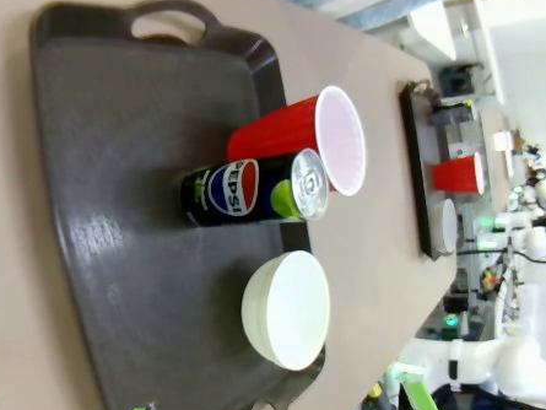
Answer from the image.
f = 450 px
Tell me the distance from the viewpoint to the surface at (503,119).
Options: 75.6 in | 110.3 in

110.3 in

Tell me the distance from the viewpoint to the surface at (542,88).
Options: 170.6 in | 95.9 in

170.6 in

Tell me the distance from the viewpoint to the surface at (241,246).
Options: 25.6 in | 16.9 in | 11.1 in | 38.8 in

16.9 in

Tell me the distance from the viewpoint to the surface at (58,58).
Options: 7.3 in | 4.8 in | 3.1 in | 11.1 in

11.1 in

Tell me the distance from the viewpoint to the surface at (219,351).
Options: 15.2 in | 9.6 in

15.2 in

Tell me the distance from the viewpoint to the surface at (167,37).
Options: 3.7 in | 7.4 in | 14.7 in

14.7 in

